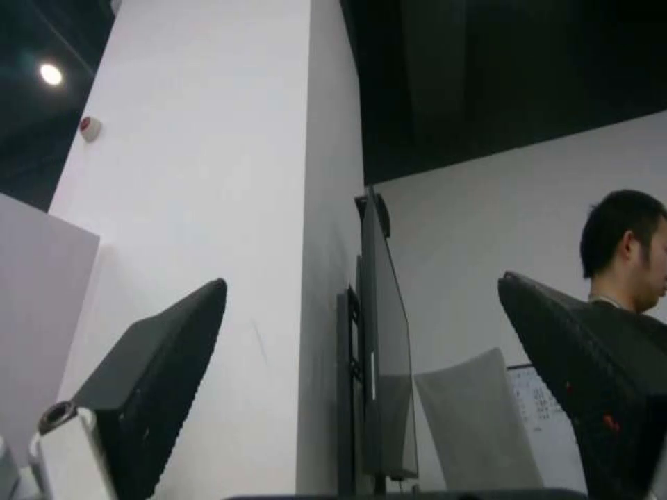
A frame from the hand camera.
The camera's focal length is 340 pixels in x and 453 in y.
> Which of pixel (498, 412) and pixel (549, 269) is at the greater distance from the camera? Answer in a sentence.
Pixel (549, 269) is the more distant one.
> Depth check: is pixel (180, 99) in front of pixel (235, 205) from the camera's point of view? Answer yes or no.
No
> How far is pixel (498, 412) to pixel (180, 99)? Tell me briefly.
Best guess: 1421 mm.
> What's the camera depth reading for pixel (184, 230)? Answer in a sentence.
Its depth is about 1060 mm.
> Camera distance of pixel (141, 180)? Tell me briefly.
Around 1181 mm.
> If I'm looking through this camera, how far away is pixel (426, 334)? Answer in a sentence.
The camera is 2150 mm from pixel (426, 334).
